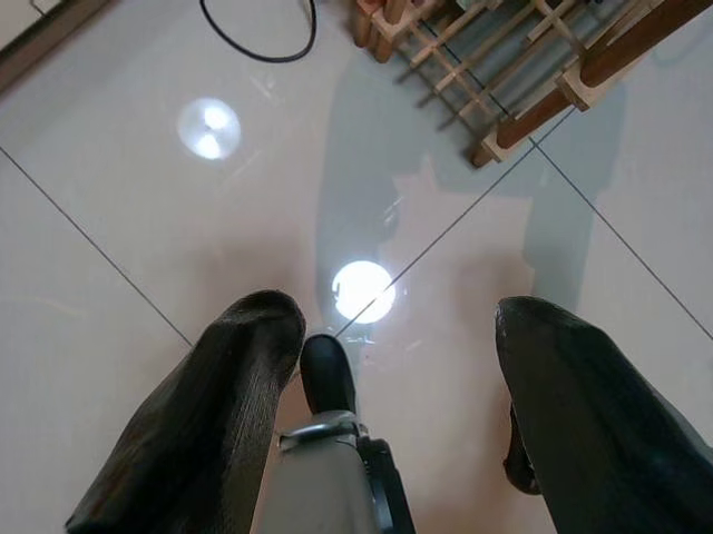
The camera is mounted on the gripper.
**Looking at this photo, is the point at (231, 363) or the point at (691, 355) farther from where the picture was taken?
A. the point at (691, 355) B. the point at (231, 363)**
A

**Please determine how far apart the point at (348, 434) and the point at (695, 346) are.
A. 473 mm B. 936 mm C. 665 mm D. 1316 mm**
C

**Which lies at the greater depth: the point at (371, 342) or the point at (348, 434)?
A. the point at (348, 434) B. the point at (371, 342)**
B

